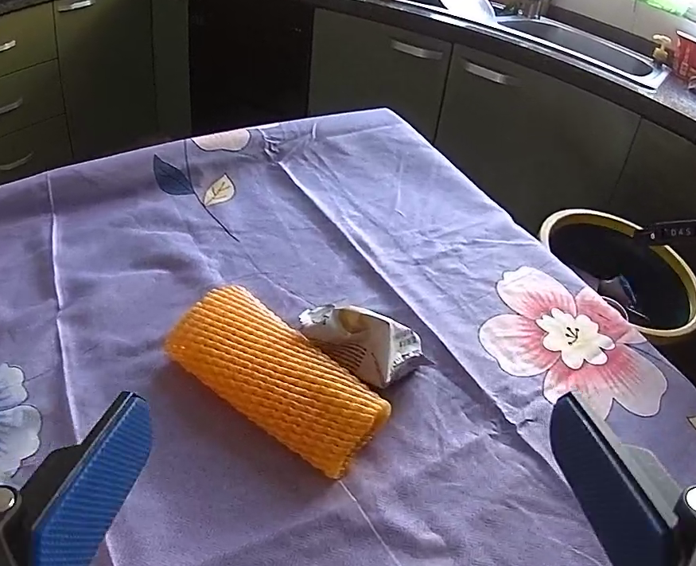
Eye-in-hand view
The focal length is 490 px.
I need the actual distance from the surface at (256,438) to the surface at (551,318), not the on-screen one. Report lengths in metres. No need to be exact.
About 0.24m, straight-line.

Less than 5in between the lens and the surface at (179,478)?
No.

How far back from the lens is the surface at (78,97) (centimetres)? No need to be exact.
Maybe 151cm.

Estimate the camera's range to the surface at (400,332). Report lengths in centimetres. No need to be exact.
It's roughly 30cm from the lens.

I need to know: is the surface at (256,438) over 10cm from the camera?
Yes.

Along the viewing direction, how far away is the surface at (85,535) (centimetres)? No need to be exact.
Around 8cm.

